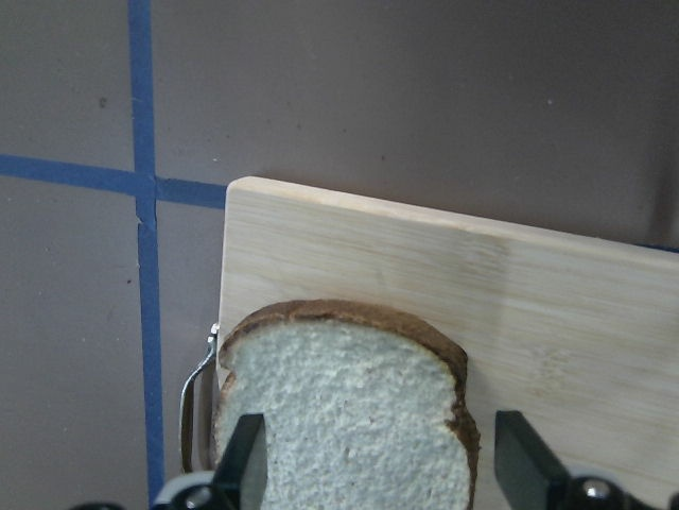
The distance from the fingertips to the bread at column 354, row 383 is 2 cm.
